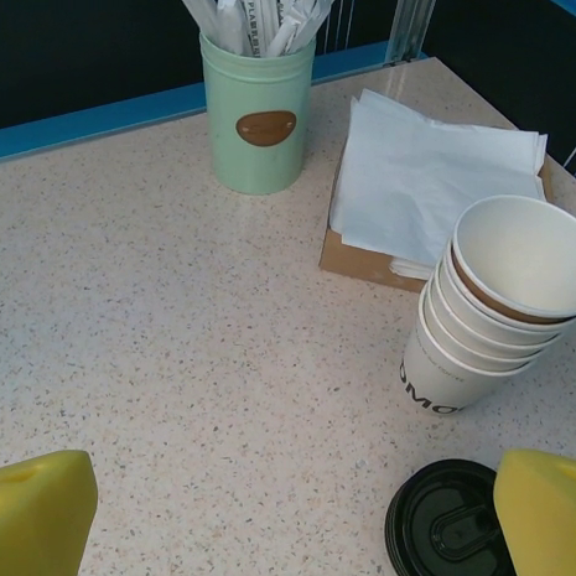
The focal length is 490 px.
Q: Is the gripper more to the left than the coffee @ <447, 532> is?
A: Yes
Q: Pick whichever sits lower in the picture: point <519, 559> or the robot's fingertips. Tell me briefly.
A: Point <519, 559> is lower in the picture.
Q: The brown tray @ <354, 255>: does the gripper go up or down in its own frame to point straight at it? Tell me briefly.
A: Shift down.
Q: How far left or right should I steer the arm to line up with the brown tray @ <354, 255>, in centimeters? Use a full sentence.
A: Measured sideways from the fingers, the position of the brown tray @ <354, 255> is 5.8 centimeters right.
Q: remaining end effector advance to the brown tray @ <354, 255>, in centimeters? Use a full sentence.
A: Counting only the direction the gripper points, the brown tray @ <354, 255> is ahead of the jaw tips by 34.9 centimeters.
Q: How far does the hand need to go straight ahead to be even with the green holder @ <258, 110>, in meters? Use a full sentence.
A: Moving straight along its axis, the tool tip reaches the level of the green holder @ <258, 110> after 0.408 meters.
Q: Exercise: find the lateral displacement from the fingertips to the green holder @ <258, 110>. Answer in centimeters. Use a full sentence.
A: The left/right gap between the gripper fingers and the green holder @ <258, 110> measures 3.1 centimeters left.
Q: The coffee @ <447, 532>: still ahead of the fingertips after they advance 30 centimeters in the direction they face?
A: No
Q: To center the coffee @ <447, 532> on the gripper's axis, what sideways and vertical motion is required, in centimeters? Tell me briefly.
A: It's 10.3 centimeters right and 20.9 centimeters down.
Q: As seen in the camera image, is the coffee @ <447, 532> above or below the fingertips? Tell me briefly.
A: The coffee @ <447, 532> appears below the fingertips in the camera image.
